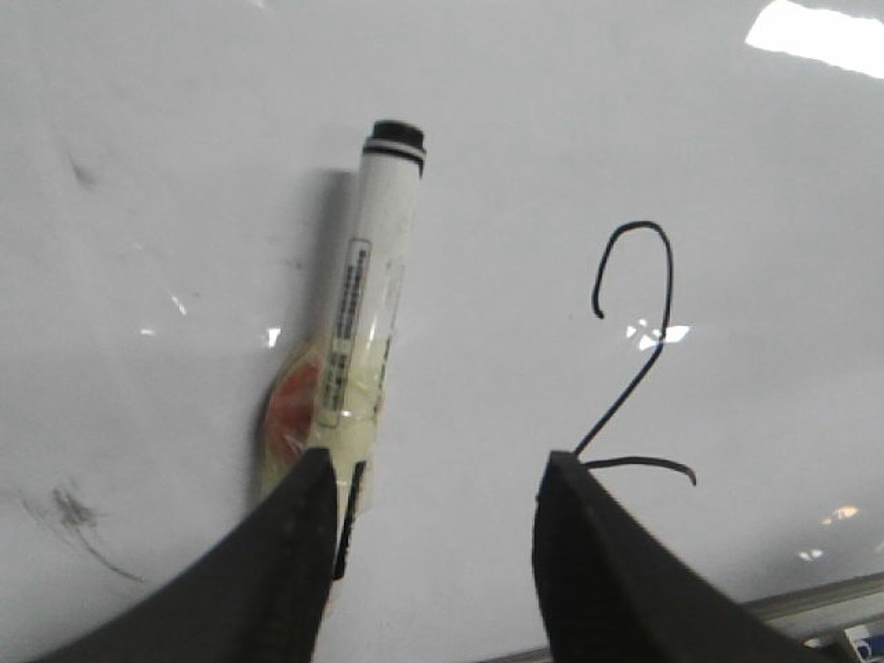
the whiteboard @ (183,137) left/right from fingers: Left: 0.060 m.
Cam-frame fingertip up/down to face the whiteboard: Up.
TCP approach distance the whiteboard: 0.068 m.
